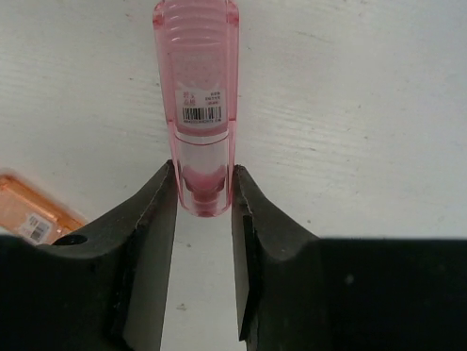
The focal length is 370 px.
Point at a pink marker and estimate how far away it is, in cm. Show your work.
Location: (198, 91)
Edges: (157, 59), (237, 59)
Size in pixels = 237 - 157 = 80 px
Actual size ≈ 2.6 cm
Distance from the camera = focal length * actual size / size in pixels = 370 * 2.6 / 80 = 12.0 cm
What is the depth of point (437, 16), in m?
0.179
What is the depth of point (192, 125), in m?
0.123
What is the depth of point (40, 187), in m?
0.210
